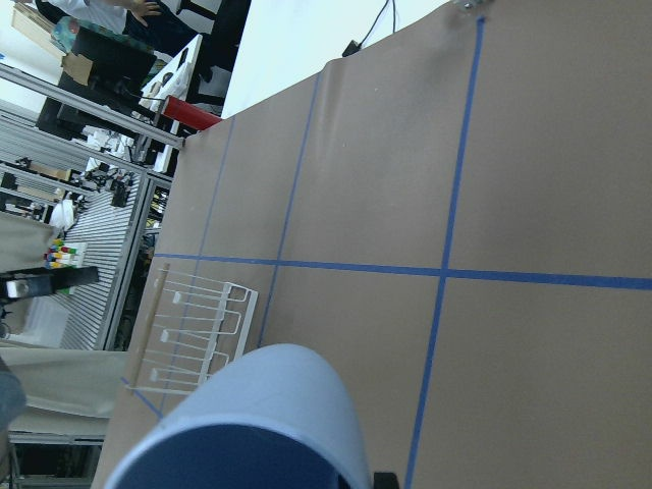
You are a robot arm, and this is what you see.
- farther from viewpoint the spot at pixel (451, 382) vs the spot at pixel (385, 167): The spot at pixel (385, 167).
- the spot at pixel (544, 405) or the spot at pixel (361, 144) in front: The spot at pixel (544, 405).
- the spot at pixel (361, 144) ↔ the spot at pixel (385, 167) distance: 8.8 centimetres.
